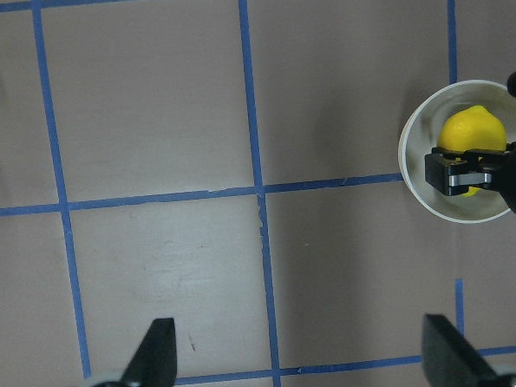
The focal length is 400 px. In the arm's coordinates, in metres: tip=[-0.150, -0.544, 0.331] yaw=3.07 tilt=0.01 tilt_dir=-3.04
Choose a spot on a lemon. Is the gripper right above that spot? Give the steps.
Lemon: pixel (472, 128)
Going straight down, the gripper lands at: (272, 198)
Error right in the picture ≈ 0.207 m
Error up in the picture ≈ 0.082 m
Picture right, in the arm's axes = (cos(yaw), sin(yaw)) = (cos(3.07), sin(3.07)) = (-0.997, 0.072)
Picture up, in the arm's axes = (-sin(yaw), cos(yaw)) = (-0.072, -0.997)
Move = error right * picture right + error up * picture up = 0.207 * (-0.997, 0.072) + 0.082 * (-0.072, -0.997) = (-0.212, -0.067) m
New position = tip + move = (-0.150, -0.544) + (-0.212, -0.067) = (-0.362, -0.611) m
Length of the move = sqrt((-0.212)^2 + (-0.067)^2) = 0.222 m
Lined up (within 0.02 m)? 0.222 >= 0.02, so no
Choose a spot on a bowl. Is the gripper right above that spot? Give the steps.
Bowl: pixel (485, 206)
Going straight down, the gripper lands at: (272, 198)
Error right in the picture ≈ 0.235 m
Error up in the picture ≈ -0.004 m
Picture right, in the arm's axes = (cos(yaw), sin(yaw)) = (cos(3.07), sin(3.07)) = (-0.997, 0.072)
Picture up, in the arm's axes = (-sin(yaw), cos(yaw)) = (-0.072, -0.997)
Move = error right * picture right + error up * picture up = 0.235 * (-0.997, 0.072) + (-0.004) * (-0.072, -0.997) = (-0.234, 0.021) m
New position = tip + move = (-0.150, -0.544) + (-0.234, 0.021) = (-0.384, -0.523) m
Length of the move = sqrt((-0.234)^2 + 0.021^2) = 0.235 m
Lined up (within 0.02 m)? 0.235 >= 0.02, so no
